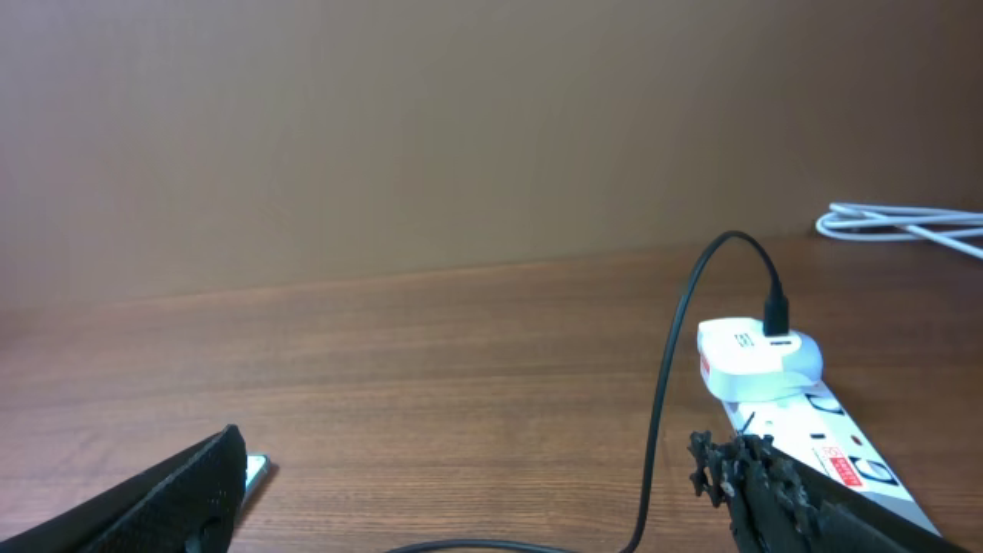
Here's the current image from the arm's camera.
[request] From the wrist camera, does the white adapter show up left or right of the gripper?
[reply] right
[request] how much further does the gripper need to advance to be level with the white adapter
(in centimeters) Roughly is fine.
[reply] 19cm
